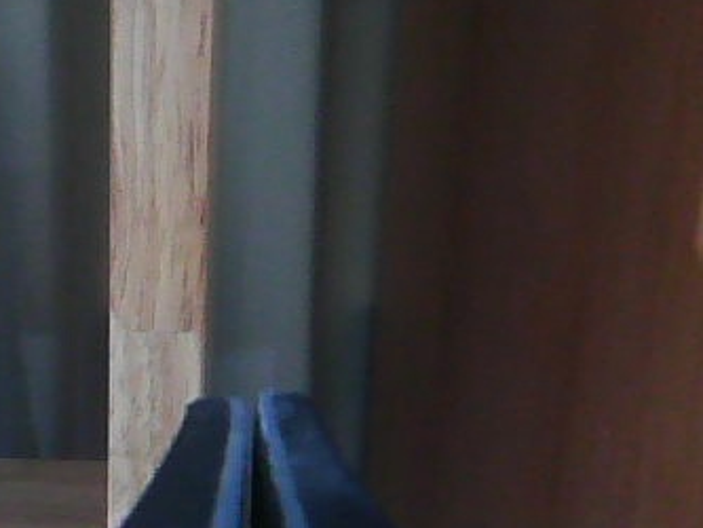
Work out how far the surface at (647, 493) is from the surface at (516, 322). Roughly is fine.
About 0.12 m apart.
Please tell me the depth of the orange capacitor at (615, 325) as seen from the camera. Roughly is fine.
I don't see an orange capacitor.
